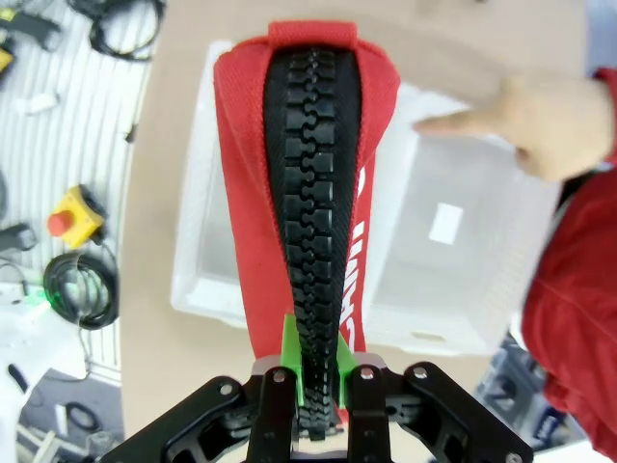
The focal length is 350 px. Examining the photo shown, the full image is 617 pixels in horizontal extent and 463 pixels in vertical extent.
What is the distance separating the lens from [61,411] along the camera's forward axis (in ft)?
5.11

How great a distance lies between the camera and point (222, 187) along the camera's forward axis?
0.41m

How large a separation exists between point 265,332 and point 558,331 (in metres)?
0.55

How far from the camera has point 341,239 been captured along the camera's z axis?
0.304 feet

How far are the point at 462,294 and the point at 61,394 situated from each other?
85.20 inches

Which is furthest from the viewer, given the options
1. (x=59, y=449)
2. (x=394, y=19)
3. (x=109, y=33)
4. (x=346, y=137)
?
(x=59, y=449)

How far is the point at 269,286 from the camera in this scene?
0.490 ft

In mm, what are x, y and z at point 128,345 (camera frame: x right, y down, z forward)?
(-271, 164, 459)

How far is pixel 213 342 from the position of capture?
0.47 meters

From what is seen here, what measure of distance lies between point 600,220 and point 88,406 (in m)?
2.33

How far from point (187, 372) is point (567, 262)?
2.076 feet

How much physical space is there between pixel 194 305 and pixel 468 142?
389mm

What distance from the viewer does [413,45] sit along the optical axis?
372 mm

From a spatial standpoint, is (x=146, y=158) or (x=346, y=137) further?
(x=146, y=158)

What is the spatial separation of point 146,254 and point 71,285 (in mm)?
274

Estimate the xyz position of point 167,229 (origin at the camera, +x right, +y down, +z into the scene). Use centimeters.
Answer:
(-17.8, -1.0, 41.4)

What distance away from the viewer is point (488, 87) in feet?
1.28

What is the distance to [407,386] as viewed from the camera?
0.325 ft

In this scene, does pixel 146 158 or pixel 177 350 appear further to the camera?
pixel 177 350

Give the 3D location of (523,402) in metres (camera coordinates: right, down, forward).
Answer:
(1.022, 0.790, 1.311)

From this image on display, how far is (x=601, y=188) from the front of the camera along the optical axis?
438 millimetres

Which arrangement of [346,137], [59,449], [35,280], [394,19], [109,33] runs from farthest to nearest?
[59,449], [35,280], [109,33], [394,19], [346,137]
